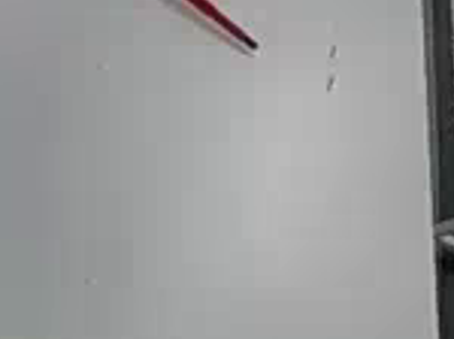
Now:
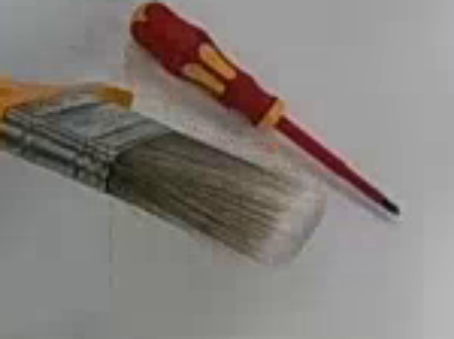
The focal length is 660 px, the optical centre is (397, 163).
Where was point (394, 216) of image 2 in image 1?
[254, 51]
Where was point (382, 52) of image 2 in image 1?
out of view
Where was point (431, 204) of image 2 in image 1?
[282, 43]
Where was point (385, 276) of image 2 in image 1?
[251, 103]
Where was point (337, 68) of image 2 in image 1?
out of view
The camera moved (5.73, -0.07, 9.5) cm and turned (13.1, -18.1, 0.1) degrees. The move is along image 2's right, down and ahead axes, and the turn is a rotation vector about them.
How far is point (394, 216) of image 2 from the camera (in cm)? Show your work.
In image 1: (254, 51)
Lens distortion: small
Without the rotation = (254, 51) rotated by (-13.1, 18.1, -0.1) degrees = (466, 205)
Disparity in x = 466 − 394 = 72 px
Pixels from centre = 466 − 397 = 69 px
Depth = (focal length × move right − pixels from centre × move ahead) ÷ disparity = (660 × 5.73 − 69 × 9.5) ÷ 72 = (3781.8 − 655.5) ÷ 72 = 3126.3 ÷ 72 = 43.4 cm
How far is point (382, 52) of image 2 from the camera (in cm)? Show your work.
In image 1: out of view, so can't triangulate
Depth ≈ 51.5 cm
